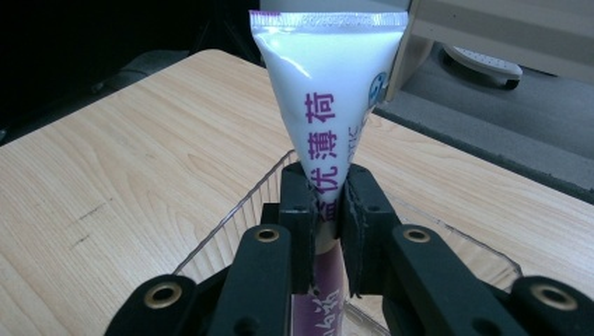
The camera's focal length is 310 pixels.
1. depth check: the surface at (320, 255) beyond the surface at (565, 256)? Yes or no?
No
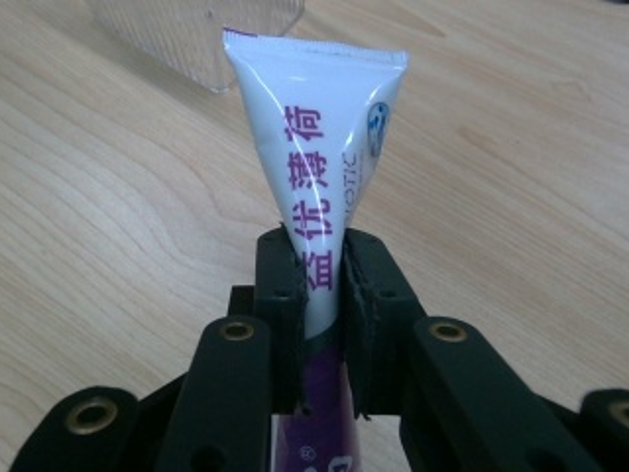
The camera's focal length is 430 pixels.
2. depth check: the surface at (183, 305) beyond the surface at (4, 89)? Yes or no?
No
